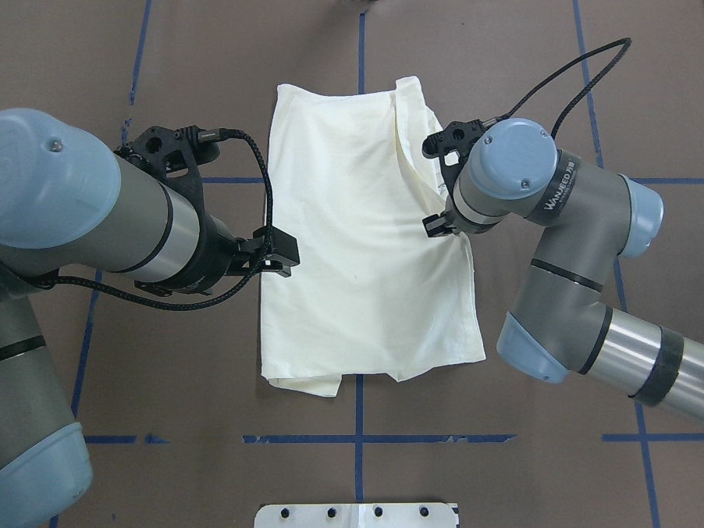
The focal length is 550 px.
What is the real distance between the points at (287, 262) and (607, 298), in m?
0.536
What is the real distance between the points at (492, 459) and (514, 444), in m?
0.038
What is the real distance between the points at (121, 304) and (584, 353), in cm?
65.5
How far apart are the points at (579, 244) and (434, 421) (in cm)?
35.7
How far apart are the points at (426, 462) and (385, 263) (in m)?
0.289
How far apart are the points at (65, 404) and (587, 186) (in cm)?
47.4
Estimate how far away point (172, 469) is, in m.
0.739
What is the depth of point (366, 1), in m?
1.023
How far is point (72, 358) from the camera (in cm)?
78.8
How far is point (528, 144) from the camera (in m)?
0.515
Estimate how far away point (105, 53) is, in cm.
98.1
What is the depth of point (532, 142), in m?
0.516
